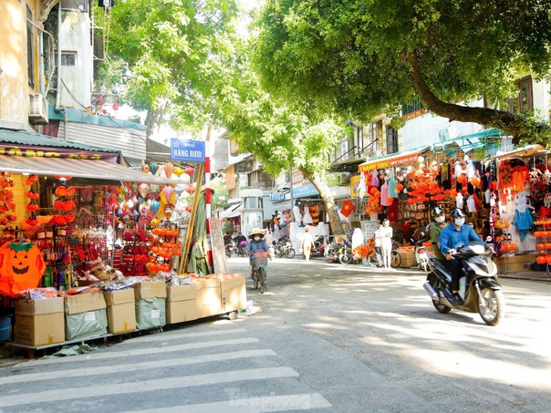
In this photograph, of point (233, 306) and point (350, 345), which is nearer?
point (350, 345)

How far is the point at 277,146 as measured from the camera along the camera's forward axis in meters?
23.0

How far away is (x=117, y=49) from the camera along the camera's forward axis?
2082 cm

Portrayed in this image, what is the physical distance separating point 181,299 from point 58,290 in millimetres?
2054

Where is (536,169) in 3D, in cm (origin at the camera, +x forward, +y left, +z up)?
(1503, -762, 109)

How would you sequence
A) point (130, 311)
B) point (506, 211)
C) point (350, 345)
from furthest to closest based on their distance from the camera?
point (506, 211) > point (130, 311) > point (350, 345)

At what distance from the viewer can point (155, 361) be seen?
21.5 ft

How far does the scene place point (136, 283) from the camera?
335 inches

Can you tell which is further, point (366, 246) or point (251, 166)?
point (251, 166)

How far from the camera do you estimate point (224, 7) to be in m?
20.9

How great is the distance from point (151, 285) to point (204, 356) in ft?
7.52

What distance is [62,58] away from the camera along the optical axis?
50.8 feet

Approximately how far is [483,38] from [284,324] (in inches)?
303

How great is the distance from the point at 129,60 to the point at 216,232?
11711mm

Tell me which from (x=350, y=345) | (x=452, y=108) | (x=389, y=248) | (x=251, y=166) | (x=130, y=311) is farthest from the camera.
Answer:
(x=251, y=166)

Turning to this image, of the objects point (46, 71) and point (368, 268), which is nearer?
point (46, 71)

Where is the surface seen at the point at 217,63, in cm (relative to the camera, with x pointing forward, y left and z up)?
(2100, 238, 589)

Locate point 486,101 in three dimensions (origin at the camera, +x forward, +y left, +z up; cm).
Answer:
(1925, -790, 392)

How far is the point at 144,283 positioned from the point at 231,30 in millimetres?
15498

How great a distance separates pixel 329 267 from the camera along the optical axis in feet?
70.2

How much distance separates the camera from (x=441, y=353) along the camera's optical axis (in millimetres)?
6260

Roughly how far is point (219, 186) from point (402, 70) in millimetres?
56192

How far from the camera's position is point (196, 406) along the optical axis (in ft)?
15.4
